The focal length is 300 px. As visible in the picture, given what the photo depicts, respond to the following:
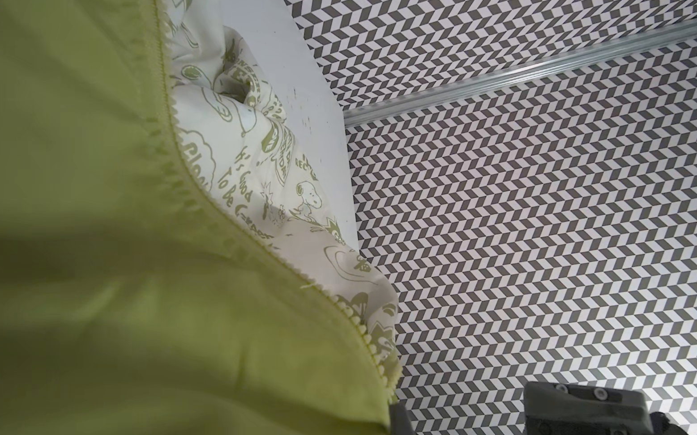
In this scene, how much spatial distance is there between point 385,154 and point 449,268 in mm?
341

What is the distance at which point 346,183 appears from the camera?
0.76 m

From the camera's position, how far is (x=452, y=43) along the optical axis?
26.90 inches

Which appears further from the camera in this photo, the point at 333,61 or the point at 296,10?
the point at 333,61

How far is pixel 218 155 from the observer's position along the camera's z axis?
20.3cm

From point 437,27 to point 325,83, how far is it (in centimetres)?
26.6

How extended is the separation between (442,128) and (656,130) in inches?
19.62

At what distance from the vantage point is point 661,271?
609 mm

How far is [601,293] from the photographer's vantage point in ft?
2.08

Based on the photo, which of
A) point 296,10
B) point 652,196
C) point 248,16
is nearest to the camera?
point 248,16

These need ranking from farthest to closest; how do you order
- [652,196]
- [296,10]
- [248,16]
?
[652,196] → [296,10] → [248,16]

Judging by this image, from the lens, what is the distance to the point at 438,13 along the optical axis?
2.014 feet

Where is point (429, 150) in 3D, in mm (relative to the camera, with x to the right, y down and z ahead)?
(227, -166, 822)

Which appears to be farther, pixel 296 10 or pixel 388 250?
pixel 388 250

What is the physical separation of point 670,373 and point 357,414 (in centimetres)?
89.6

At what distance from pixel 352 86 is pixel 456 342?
642 millimetres

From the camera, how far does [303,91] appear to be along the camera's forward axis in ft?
1.92

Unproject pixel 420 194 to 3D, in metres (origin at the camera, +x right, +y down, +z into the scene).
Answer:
(0.200, -0.053, 0.805)

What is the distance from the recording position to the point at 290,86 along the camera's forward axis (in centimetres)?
52.3

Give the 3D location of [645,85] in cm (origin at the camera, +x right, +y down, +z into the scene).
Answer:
(72.8, -30.6, 70.2)

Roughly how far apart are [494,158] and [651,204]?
14.20 inches

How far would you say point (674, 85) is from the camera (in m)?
0.68
